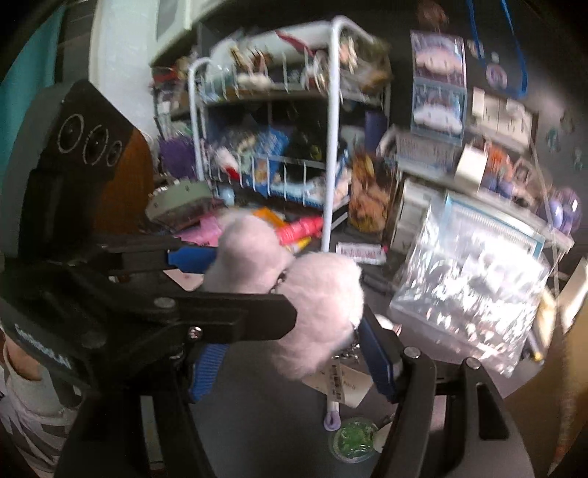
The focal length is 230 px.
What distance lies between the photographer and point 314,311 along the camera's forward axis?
0.294ft

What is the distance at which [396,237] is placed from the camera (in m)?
0.36

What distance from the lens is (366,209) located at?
380 mm

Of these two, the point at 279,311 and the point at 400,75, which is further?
the point at 400,75

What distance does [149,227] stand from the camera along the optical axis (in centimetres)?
36.2

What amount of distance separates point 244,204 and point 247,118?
254mm

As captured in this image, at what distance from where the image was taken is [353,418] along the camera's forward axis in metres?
0.16

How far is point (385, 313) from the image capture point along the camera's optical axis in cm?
26.5

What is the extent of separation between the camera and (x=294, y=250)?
14.02 inches

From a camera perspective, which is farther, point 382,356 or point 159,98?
point 159,98

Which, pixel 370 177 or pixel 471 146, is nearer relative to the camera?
pixel 471 146

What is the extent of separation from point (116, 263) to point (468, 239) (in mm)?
359

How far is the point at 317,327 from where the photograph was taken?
3.45 inches

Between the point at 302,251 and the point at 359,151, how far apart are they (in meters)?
0.19

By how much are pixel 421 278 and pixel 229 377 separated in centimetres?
25.1

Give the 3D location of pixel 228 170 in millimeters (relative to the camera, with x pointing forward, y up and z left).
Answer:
(397, 147, 123)

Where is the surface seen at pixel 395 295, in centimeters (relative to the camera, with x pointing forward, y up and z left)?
(25.4, -5.8, -12.7)
